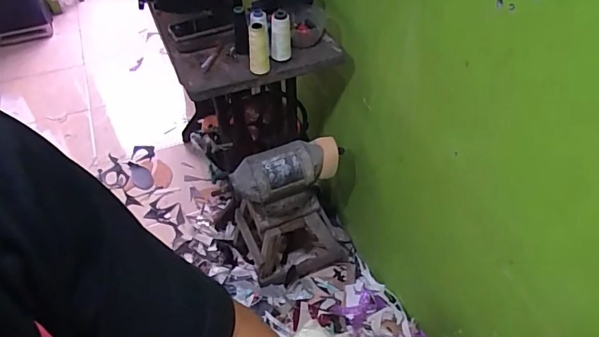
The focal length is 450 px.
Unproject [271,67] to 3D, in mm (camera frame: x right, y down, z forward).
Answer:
(-66, -235, 1064)

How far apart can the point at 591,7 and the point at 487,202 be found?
15.33 inches

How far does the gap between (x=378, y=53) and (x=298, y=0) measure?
248 millimetres

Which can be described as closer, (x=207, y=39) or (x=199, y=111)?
(x=207, y=39)

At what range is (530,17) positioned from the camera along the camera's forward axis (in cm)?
60.3

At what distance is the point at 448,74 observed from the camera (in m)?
0.81

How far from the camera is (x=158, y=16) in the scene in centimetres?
122.6

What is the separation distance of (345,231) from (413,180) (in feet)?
1.79

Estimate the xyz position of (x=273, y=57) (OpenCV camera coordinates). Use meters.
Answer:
(-0.063, -0.264, 1.079)

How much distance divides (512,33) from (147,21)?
242.9cm

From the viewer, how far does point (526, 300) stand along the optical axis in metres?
0.79

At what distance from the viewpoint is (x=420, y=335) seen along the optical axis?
3.909ft

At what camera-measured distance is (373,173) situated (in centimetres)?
125.1

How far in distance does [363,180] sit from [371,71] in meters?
0.33

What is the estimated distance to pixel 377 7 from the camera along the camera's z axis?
1078 millimetres

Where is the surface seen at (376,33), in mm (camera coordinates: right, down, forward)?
(189, -329, 1111)

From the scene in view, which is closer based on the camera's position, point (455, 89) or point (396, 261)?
point (455, 89)

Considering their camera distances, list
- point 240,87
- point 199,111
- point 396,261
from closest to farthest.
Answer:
1. point 240,87
2. point 396,261
3. point 199,111

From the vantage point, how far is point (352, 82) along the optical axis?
1.22 metres

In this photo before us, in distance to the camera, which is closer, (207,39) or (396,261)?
(207,39)

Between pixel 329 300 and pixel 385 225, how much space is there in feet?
0.97

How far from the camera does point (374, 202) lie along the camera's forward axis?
4.333ft

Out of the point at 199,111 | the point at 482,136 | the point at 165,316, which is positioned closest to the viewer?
the point at 165,316
